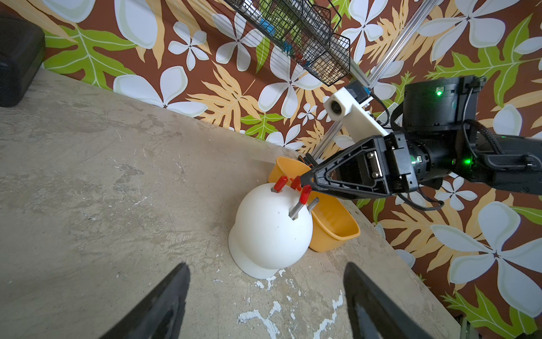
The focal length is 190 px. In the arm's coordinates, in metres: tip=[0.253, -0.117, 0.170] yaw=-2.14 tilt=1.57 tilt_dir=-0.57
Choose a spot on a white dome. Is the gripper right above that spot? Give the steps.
White dome: pixel (264, 232)
Where the gripper would land: below the image
Offset right in the image: about 0.042 m
Offset up in the image: about 0.116 m
Image right, in the arm's axes = (cos(yaw), sin(yaw)) = (cos(-2.14), sin(-2.14)) = (-0.539, -0.842)
Image up, in the arm's axes = (-sin(yaw), cos(yaw)) = (0.842, -0.539)
Move = offset right * image right + offset up * image up = 0.042 * (-0.539, -0.842) + 0.116 * (0.842, -0.539) = (0.075, -0.098) m
New position = tip + move = (0.253, -0.117) + (0.075, -0.098) = (0.328, -0.215) m
Distance to move = sqrt(0.075^2 + (-0.098)^2) = 0.123 m
Lined up (within 0.02 m)? 0.123 >= 0.02, so no
